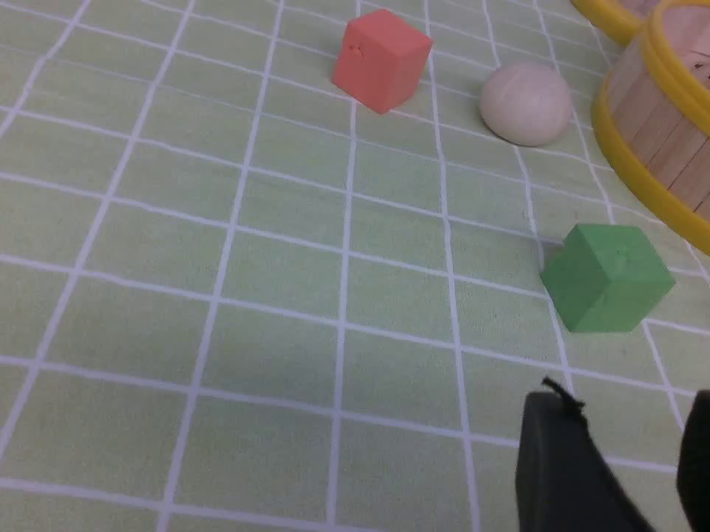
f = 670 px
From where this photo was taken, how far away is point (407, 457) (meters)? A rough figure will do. 0.22 m.
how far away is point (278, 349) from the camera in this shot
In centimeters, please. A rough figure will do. 24 cm.
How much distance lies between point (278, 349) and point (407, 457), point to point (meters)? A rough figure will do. 0.06 m.
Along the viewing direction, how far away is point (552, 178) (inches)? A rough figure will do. 15 in.
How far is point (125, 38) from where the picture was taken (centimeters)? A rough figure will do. 34 cm.
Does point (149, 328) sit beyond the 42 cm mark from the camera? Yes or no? No.
